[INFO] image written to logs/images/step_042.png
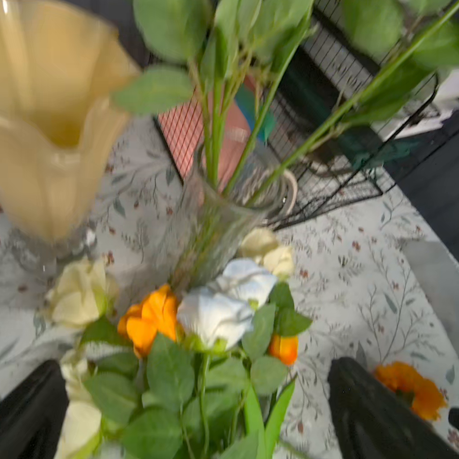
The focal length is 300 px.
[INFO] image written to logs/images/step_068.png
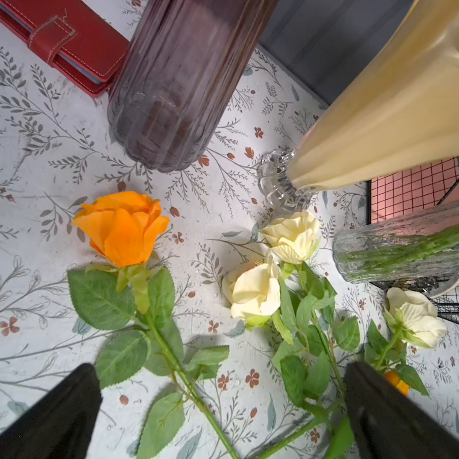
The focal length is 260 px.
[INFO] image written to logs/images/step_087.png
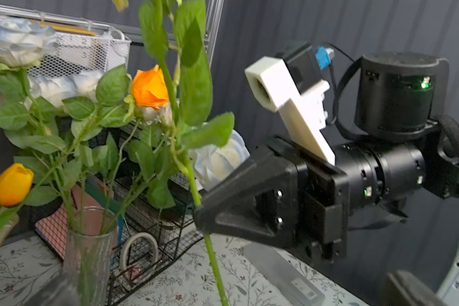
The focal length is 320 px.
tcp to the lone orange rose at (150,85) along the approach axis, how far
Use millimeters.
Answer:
About 361 millimetres, forward only.
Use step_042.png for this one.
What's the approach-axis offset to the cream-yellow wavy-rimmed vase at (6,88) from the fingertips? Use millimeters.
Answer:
Roughly 184 millimetres.
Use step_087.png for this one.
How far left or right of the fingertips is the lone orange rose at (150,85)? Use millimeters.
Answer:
Estimate: 111 millimetres left.
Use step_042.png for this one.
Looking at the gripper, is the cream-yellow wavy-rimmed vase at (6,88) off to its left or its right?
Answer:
I'd say left.
